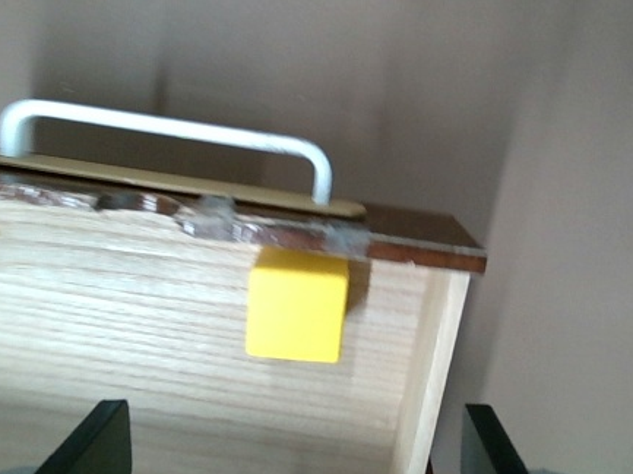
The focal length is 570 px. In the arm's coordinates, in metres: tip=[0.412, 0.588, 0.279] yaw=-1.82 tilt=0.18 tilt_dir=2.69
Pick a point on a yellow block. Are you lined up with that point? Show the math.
Yellow block: pixel (297, 293)
Spot straight below the gripper: (323, 256)
Offset right in the image ≈ -0.013 m
Offset up in the image ≈ -0.016 m
Image right, in the arm's axes = (cos(yaw), sin(yaw)) = (cos(-1.82), sin(-1.82)) = (-0.247, -0.969)
Image up, in the arm's axes = (-sin(yaw), cos(yaw)) = (0.969, -0.247)
Move = offset right · image right + offset up · image up = -0.013 · (-0.247, -0.969) + (-0.016) · (0.969, -0.247) = (-0.012, 0.017) m
Target = tip + move = (0.412, 0.588) + (-0.012, 0.017) = (0.400, 0.605) m
Distance to move = √((-0.012)² + 0.017²) = 0.021 m
Lined up (within 0.02 m)? 0.021 ≥ 0.02, so no
